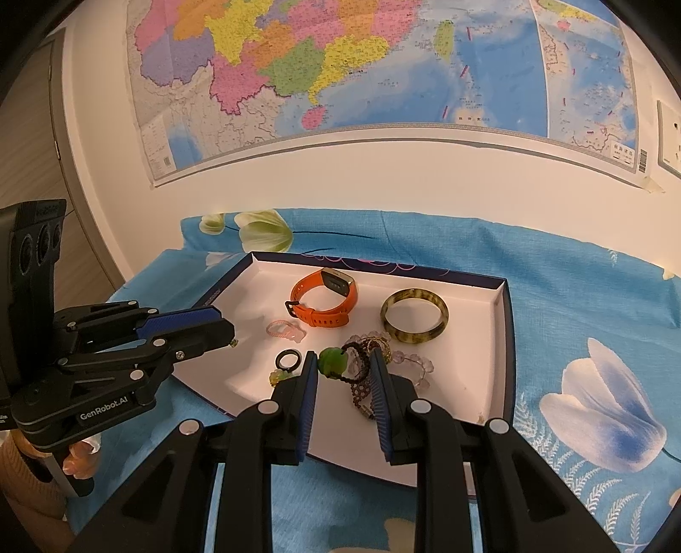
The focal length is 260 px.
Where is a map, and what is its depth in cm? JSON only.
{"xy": [282, 77], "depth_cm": 24.6}
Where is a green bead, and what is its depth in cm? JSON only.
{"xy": [332, 363], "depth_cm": 12.1}
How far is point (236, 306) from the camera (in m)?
0.286
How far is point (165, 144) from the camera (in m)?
0.398
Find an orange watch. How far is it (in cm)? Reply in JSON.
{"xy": [336, 281], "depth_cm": 26.2}
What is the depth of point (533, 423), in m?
0.132
